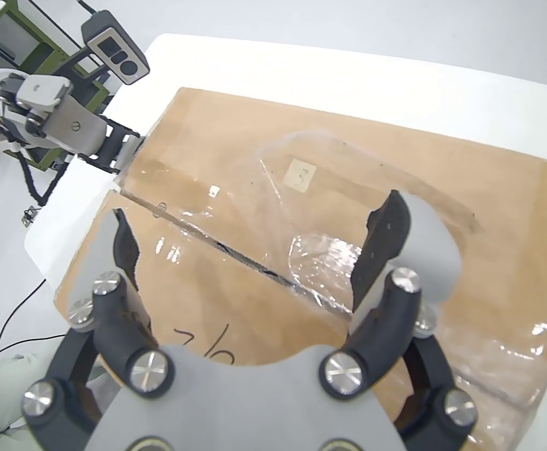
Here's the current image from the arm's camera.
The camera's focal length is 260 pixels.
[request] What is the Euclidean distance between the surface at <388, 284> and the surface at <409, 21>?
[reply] 151.6 centimeters
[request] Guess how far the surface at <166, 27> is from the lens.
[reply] 161.1 centimeters
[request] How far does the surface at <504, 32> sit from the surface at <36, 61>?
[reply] 226.0 centimeters
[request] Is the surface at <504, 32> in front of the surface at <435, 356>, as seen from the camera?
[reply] no
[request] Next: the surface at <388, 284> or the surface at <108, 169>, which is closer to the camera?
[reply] the surface at <388, 284>
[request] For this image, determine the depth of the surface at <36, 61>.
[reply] 112.5 centimeters
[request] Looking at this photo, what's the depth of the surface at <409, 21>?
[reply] 107.3 centimeters
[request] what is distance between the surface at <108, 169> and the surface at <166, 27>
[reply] 204.0 centimeters
